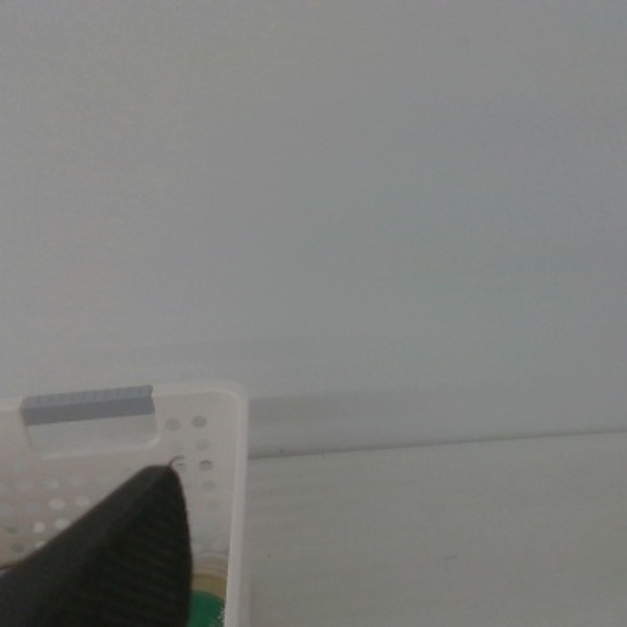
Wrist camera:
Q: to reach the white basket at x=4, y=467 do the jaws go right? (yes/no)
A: No.
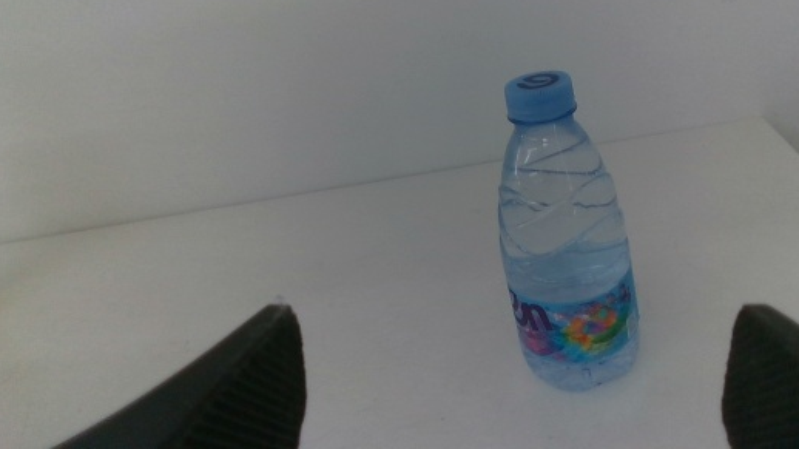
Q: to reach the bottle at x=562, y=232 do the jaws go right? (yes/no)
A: Yes.
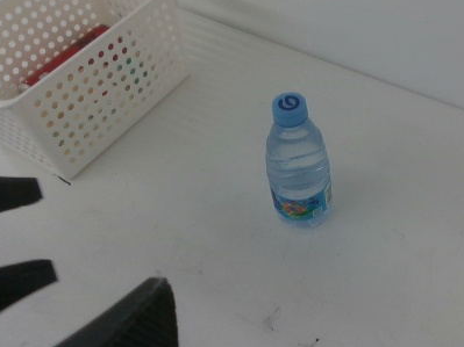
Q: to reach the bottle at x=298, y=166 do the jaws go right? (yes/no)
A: No.
